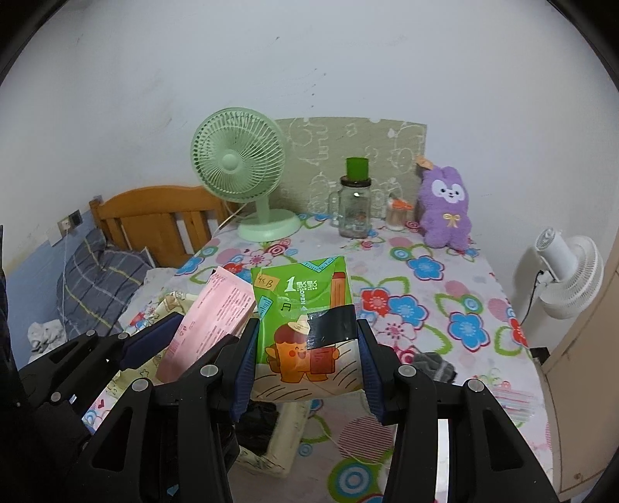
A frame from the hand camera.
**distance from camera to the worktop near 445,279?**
41.6 centimeters

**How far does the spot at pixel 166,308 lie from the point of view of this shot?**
26.0 centimeters

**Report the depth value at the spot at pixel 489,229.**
58.3 centimeters

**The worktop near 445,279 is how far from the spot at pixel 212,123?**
56.4 centimeters

